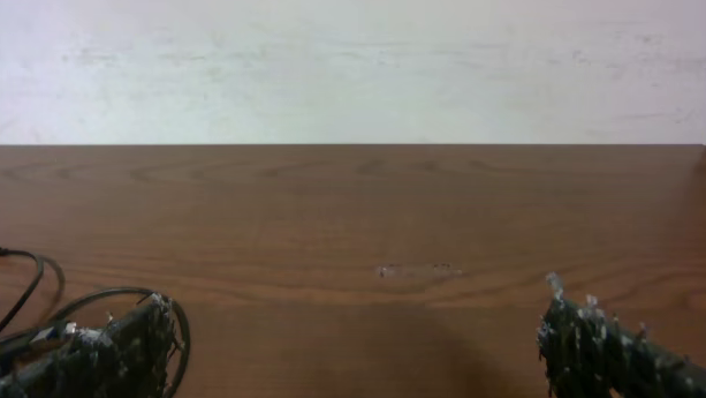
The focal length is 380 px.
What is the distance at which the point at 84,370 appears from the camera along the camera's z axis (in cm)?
6.7

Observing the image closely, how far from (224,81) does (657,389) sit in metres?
0.606

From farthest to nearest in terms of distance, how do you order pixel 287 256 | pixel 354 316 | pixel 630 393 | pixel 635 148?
pixel 635 148 > pixel 287 256 > pixel 354 316 > pixel 630 393

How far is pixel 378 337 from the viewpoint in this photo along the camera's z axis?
0.293m

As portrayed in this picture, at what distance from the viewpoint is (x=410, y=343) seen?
0.947ft

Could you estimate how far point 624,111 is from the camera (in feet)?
1.930

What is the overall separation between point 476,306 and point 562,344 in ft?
0.835

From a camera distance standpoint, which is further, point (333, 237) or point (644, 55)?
point (644, 55)

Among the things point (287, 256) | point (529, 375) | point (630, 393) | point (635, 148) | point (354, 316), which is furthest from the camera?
point (635, 148)

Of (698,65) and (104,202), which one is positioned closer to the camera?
(104,202)

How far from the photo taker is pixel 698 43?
537 millimetres

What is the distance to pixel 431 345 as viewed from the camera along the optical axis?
0.287m

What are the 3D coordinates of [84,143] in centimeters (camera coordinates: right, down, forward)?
(-45.9, -9.5, 62.7)

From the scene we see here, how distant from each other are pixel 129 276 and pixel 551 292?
0.391 m

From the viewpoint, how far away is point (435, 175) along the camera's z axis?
0.524m

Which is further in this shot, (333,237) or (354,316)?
(333,237)

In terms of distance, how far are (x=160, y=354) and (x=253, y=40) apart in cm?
53.4

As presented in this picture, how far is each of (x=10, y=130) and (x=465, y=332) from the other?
0.776m

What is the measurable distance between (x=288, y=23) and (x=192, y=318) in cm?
41.7

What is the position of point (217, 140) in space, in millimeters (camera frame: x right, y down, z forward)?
(-227, -98, 620)

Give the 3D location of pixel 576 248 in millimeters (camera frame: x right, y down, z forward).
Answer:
(231, 51, 387)

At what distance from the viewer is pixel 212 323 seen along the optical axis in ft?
1.000

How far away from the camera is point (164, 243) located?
1.292 ft
